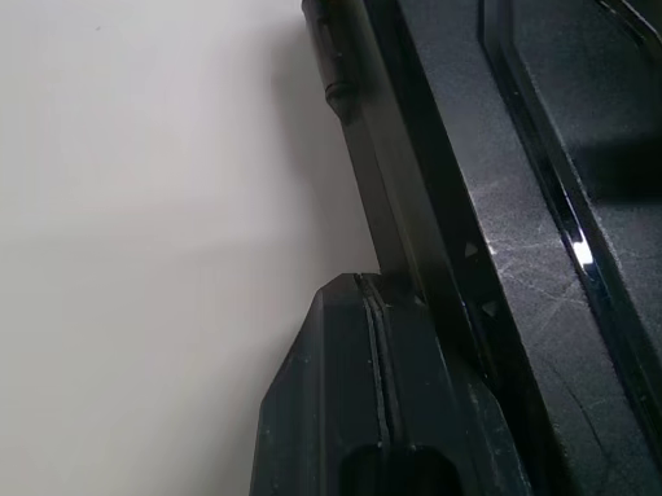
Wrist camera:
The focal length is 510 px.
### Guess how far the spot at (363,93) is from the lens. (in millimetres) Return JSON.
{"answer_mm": 102}

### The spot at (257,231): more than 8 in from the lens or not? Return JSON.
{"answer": false}

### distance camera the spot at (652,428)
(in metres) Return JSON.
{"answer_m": 0.065}

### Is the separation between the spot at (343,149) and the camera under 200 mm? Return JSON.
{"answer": true}

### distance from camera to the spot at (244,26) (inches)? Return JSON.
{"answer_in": 4.9}

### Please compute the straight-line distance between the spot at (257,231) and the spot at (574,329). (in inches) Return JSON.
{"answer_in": 2.4}

